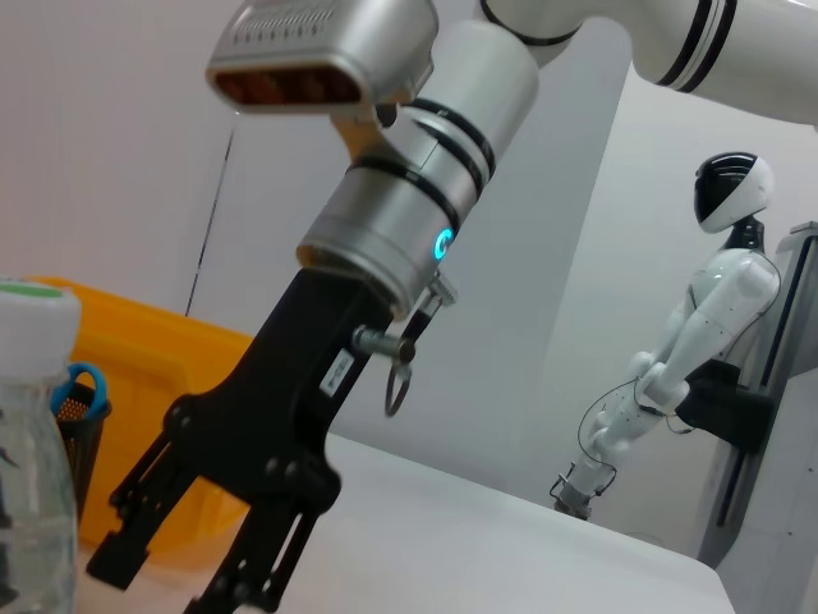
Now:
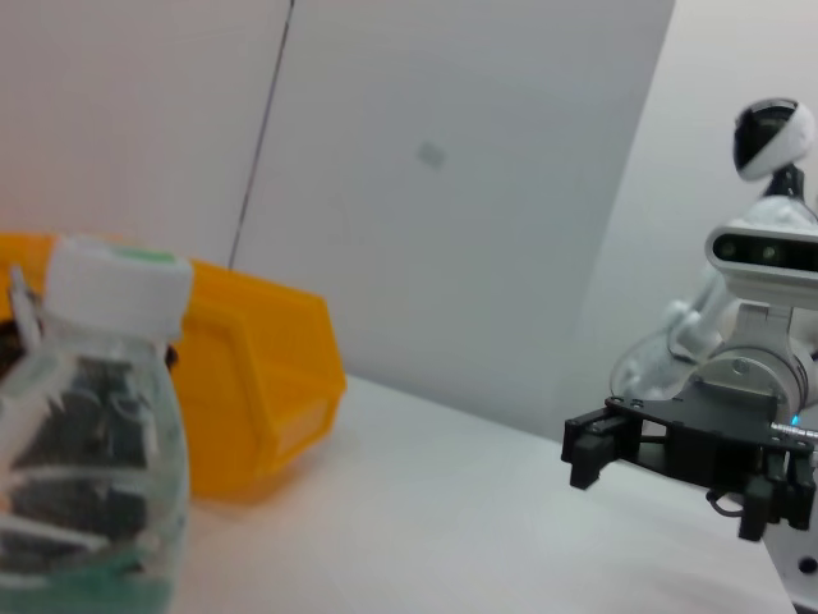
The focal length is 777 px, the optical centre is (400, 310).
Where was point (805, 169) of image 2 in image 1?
[765, 221]
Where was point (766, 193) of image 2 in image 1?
[727, 246]
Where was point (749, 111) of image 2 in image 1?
[709, 163]
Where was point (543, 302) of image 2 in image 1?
[508, 351]
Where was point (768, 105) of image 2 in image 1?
[728, 157]
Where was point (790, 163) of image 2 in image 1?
[750, 215]
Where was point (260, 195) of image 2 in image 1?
[218, 241]
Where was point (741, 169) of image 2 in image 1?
[703, 221]
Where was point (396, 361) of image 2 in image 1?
[358, 412]
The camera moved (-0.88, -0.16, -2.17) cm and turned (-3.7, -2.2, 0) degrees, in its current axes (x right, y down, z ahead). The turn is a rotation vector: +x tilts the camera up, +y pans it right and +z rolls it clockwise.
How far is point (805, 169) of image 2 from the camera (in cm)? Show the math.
Same point in image 1: (765, 221)
Lens distortion: small
Corrected for the turn = (765, 221) rotated by (3.7, 2.2, 0) degrees = (806, 167)
Disparity in y = 167 - 169 = -2 px, too small to triangulate
Depth by eye: about 221.2 cm
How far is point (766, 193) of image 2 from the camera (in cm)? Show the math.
Same point in image 1: (727, 246)
Lens distortion: small
Corrected for the turn = (727, 246) rotated by (3.7, 2.2, 0) degrees = (765, 194)
Disparity in x = 765 - 766 = -1 px, too small to triangulate
Depth by eye: about 195.7 cm
